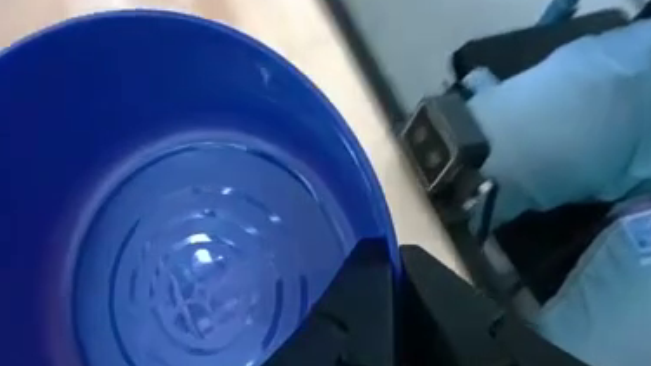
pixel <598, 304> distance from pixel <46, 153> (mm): 597
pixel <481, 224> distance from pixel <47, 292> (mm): 259
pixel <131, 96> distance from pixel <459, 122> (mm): 220
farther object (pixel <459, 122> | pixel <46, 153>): pixel <459, 122>
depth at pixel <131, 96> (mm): 145
